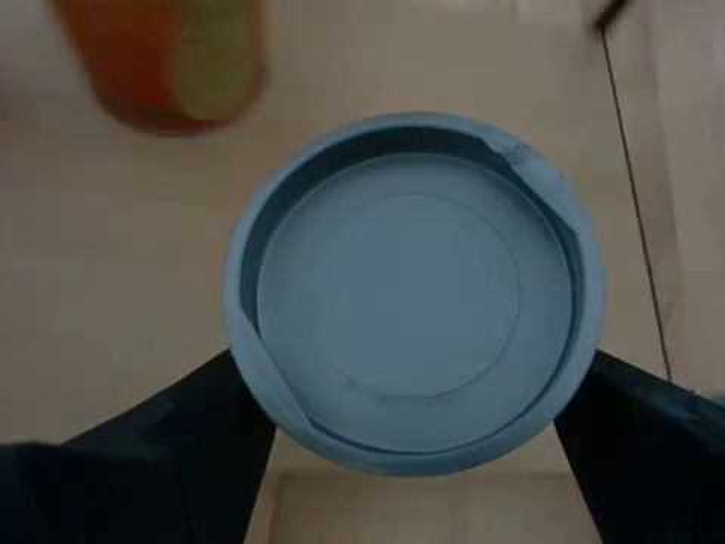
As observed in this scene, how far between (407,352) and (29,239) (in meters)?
0.14

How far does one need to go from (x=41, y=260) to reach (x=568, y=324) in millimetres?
156

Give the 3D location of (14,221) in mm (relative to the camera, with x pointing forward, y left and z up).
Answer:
(160, 112, 16)

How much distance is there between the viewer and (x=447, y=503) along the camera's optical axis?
0.631 feet

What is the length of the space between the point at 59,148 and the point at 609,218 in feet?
0.68

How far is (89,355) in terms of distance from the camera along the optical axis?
0.492 feet

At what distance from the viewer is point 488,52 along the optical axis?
0.21 metres

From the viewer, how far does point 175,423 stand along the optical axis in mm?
65

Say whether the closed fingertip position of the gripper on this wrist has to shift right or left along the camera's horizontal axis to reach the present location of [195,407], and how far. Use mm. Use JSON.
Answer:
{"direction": "left", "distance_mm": 37}

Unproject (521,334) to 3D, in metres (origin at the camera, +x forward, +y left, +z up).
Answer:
(0.085, -0.028, -0.011)

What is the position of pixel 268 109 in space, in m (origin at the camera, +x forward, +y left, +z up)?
(0.189, 0.036, 0.062)

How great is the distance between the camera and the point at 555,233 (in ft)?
0.29

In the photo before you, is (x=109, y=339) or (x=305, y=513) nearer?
(x=109, y=339)

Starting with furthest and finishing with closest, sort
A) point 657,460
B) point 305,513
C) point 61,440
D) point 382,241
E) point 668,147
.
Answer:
point 668,147, point 305,513, point 61,440, point 382,241, point 657,460

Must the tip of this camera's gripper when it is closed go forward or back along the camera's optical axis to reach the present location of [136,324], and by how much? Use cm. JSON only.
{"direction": "forward", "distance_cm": 4.6}

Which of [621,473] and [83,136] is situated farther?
[83,136]

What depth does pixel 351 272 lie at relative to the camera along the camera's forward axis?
9.2 cm

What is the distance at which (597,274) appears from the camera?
3.19 inches

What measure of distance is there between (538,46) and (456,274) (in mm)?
177

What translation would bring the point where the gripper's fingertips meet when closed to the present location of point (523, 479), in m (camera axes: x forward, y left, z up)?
(0.091, -0.053, -0.066)

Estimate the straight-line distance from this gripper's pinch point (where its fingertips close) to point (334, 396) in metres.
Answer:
0.03

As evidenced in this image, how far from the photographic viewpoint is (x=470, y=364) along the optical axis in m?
0.09

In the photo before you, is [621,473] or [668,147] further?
[668,147]

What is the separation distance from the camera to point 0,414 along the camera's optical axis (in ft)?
0.46

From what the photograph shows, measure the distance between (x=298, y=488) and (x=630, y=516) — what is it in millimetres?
137

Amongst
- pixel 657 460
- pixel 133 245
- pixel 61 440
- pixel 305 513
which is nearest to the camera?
pixel 657 460

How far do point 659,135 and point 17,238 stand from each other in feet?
1.03
